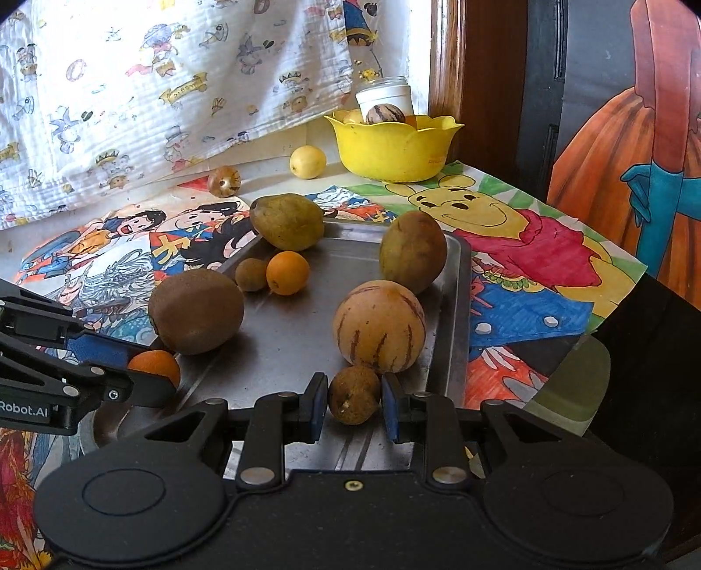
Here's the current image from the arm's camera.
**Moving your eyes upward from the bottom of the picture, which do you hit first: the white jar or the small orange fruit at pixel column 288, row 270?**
The small orange fruit.

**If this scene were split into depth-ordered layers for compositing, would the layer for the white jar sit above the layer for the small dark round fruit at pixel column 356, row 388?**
No.

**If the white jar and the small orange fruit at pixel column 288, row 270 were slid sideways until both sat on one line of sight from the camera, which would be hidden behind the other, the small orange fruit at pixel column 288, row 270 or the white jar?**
The white jar.

